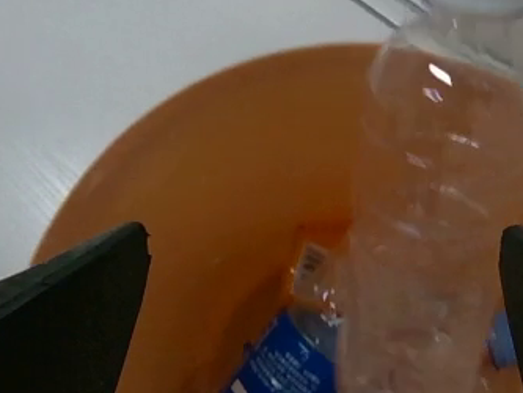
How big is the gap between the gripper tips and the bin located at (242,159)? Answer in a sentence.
The Euclidean distance from the gripper fingertips to the bin is 0.130 m.

